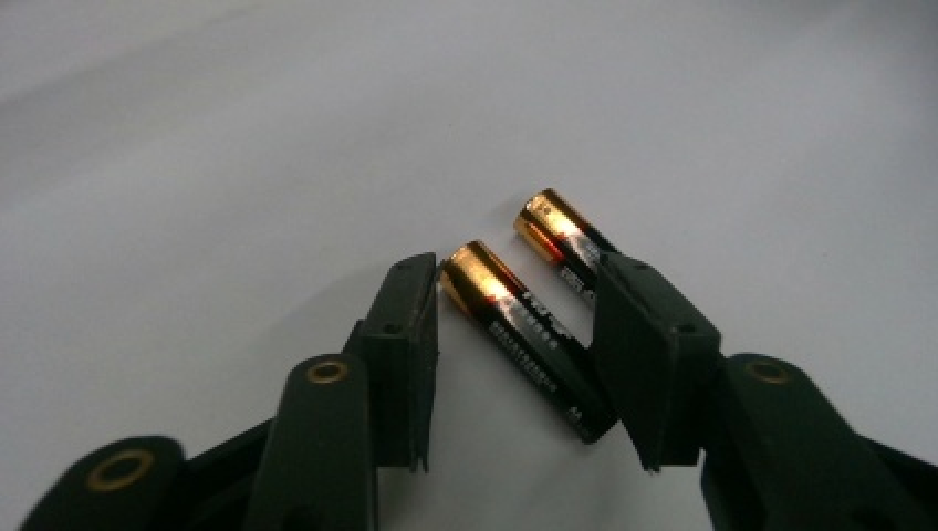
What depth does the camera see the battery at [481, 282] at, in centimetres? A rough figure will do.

About 11 centimetres

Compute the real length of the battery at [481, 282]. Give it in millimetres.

About 51 millimetres

